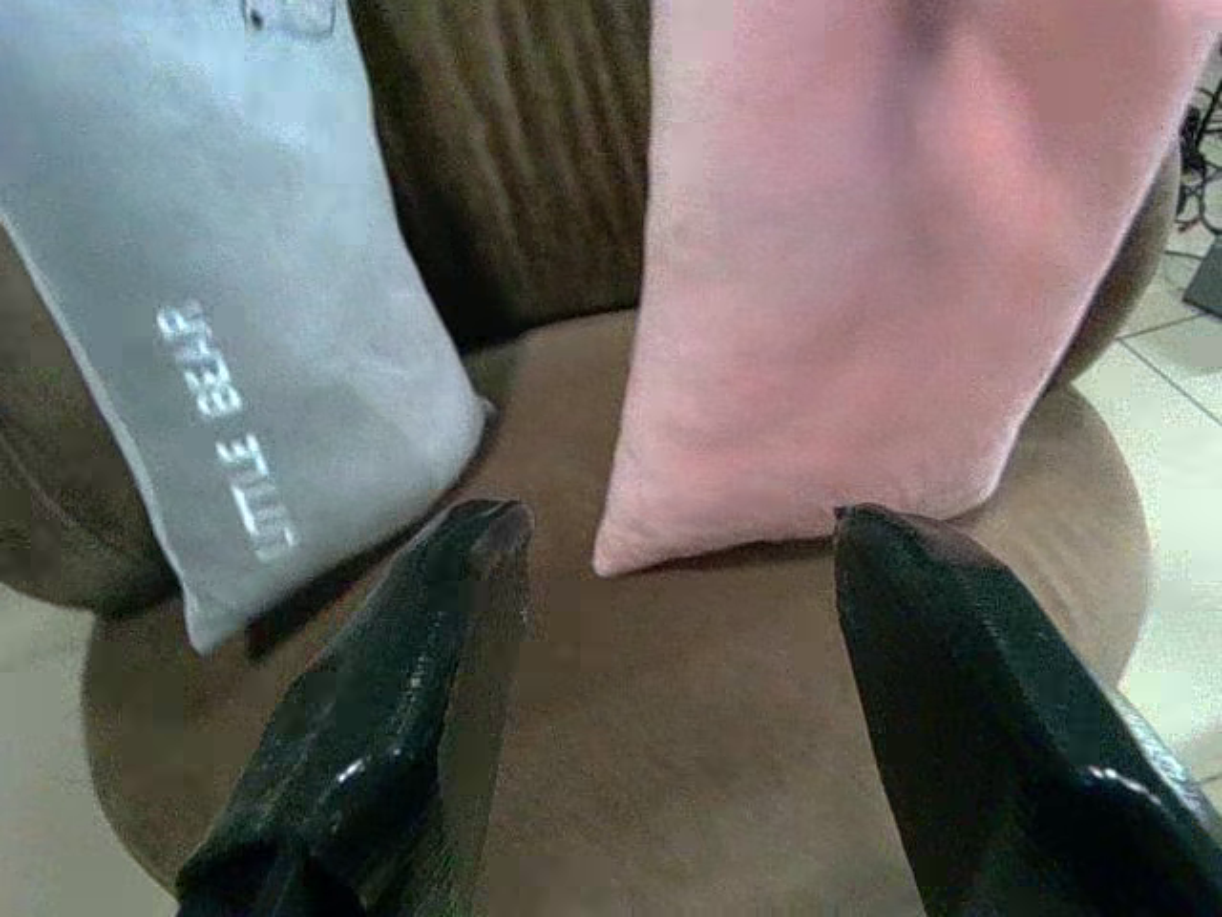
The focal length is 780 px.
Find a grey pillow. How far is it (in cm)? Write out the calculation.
Position in the image: (197, 211)
Endpoints: (68, 338), (396, 226)
Size in pixels = √((396 - 68)² + (338 - 226)²) = 347 px
True size ≈ 19.8 cm
Distance from the camera = focal length · true size / size in pixels = 780 · 19.8 / 347 = 44.5 cm
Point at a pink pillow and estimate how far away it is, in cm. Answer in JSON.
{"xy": [898, 190], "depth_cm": 32.7}
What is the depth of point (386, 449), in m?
0.498
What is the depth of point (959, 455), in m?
0.439
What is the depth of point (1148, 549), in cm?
54.7
